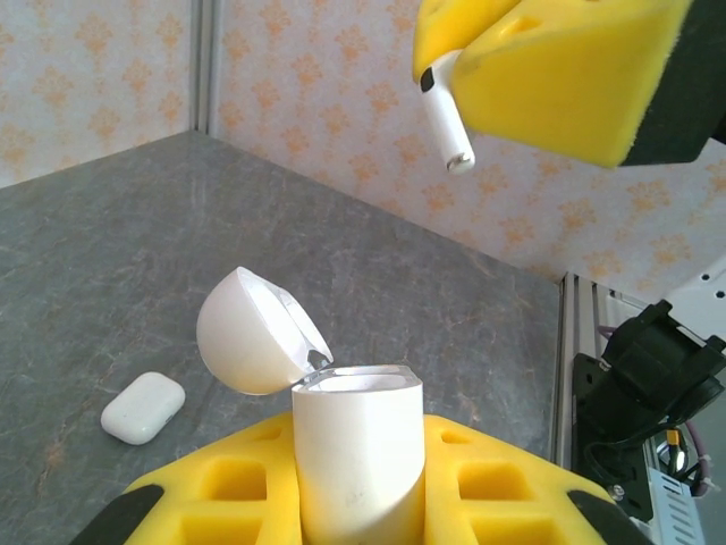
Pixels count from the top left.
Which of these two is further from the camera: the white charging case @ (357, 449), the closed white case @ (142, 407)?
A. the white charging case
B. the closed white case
B. the closed white case

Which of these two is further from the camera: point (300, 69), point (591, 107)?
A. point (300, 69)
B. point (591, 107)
A. point (300, 69)

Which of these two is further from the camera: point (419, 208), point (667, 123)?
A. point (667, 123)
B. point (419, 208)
B. point (419, 208)

